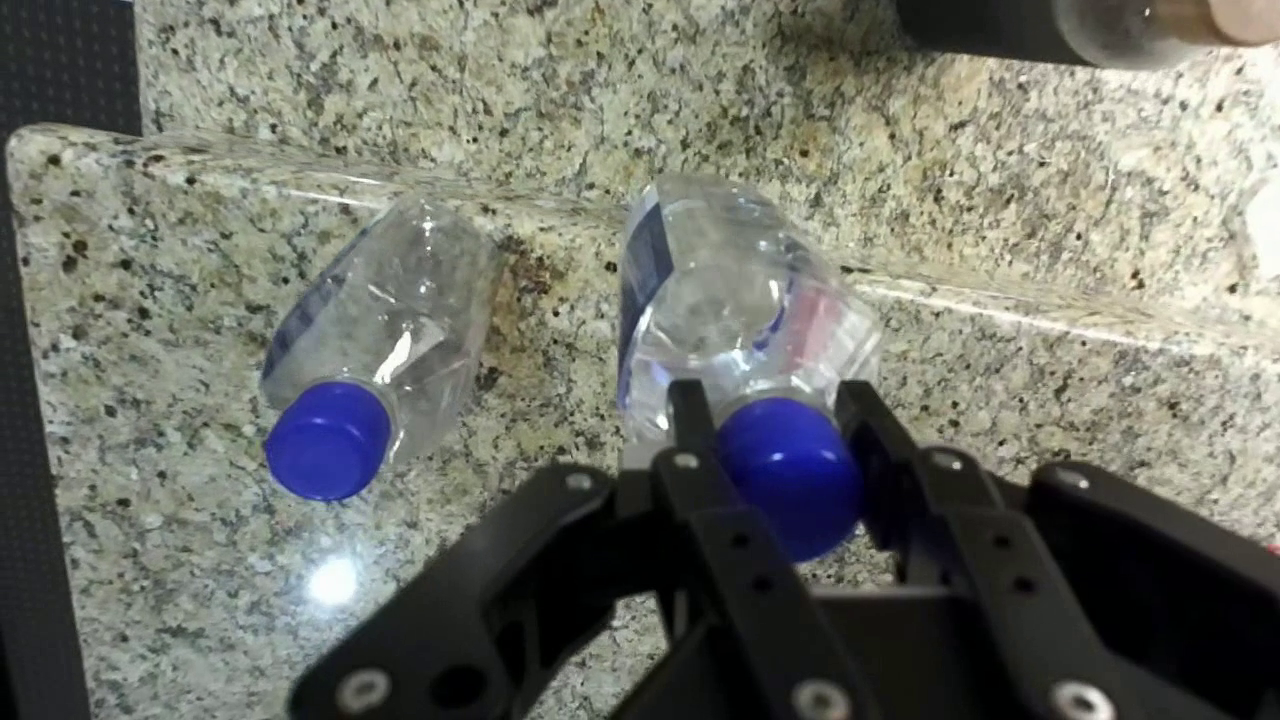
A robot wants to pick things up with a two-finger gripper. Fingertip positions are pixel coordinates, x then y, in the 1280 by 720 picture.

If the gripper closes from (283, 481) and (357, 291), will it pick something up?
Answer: Yes

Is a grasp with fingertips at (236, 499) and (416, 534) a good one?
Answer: No

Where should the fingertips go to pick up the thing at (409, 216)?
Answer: [[227, 342], [485, 433]]

